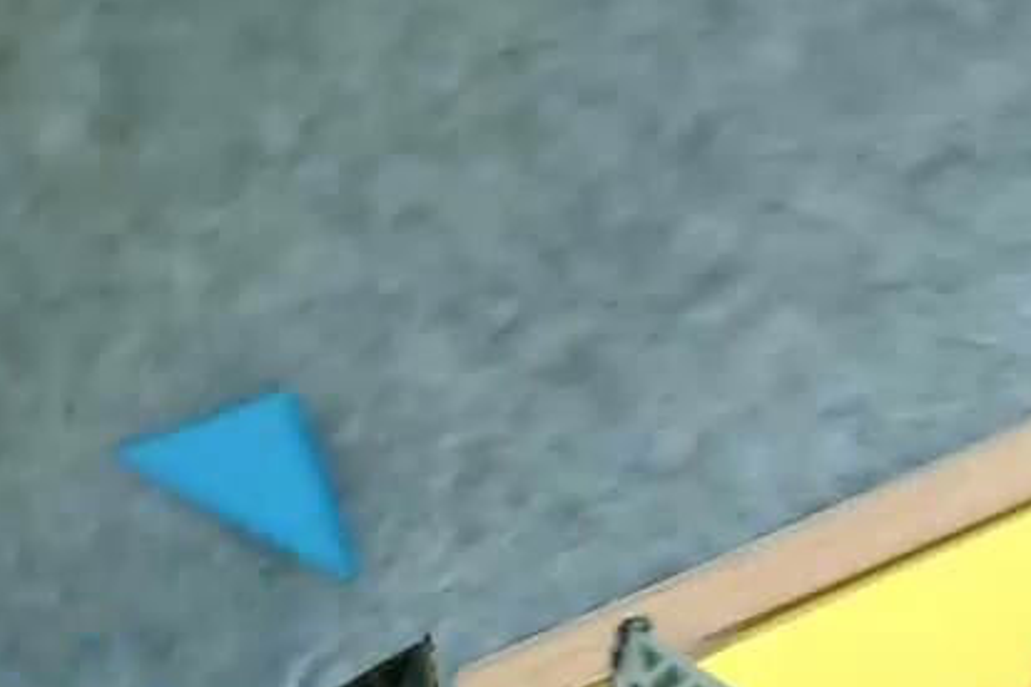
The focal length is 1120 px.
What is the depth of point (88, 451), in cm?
20.8
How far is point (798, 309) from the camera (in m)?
0.184
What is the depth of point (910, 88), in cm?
17.7
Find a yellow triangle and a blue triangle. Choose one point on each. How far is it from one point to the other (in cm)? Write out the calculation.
Yellow triangle: at (905, 675), depth ≈ 17.9 cm
Blue triangle: at (245, 464), depth ≈ 19.3 cm
Gap in the image plane ≈ 11.3 cm
Depth gap = 19.3 - 17.9 = 1.4 cm
Total distance = √(gap in the image plane² + depth gap²) = √(11.3² + 1.4²) = 11.4 cm
